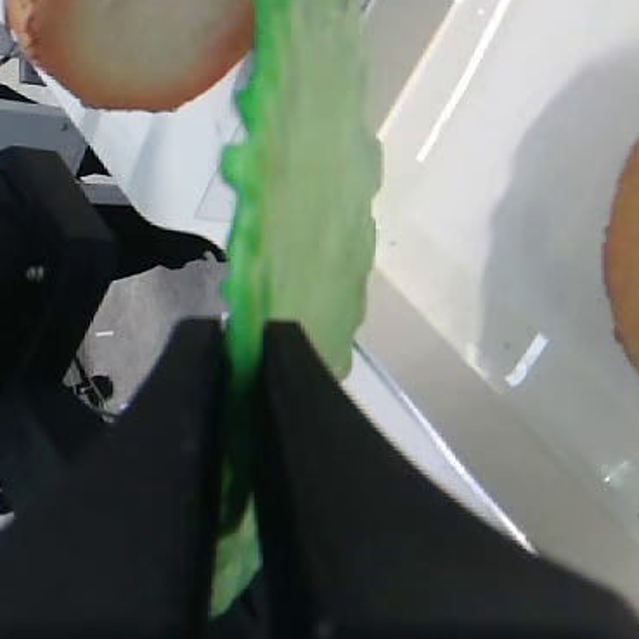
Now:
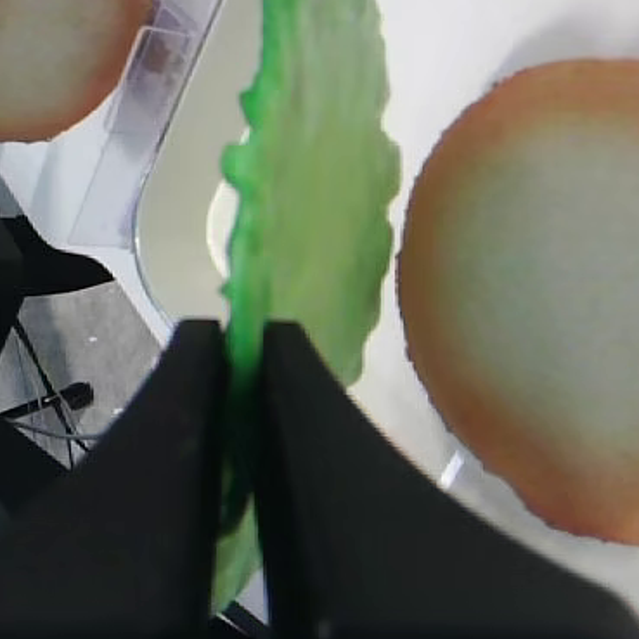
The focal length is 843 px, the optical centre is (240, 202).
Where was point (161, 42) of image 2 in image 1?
hidden
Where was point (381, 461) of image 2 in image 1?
on the gripper
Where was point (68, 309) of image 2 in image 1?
hidden
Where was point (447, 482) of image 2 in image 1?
out of view
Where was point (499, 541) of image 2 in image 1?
on the gripper
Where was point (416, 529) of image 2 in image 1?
on the gripper
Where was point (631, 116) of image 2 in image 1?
out of view
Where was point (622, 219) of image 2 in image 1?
out of view
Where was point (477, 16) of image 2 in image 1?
out of view
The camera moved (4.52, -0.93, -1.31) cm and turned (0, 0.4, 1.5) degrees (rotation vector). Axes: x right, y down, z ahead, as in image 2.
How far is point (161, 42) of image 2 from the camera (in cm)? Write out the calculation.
Match in image 1: hidden, so can't triangulate
Depth by eye ≈ 30.1 cm
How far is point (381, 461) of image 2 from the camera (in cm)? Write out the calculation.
Match in image 1: it moves with the camera, so can't triangulate
Depth by eye ≈ 8.1 cm
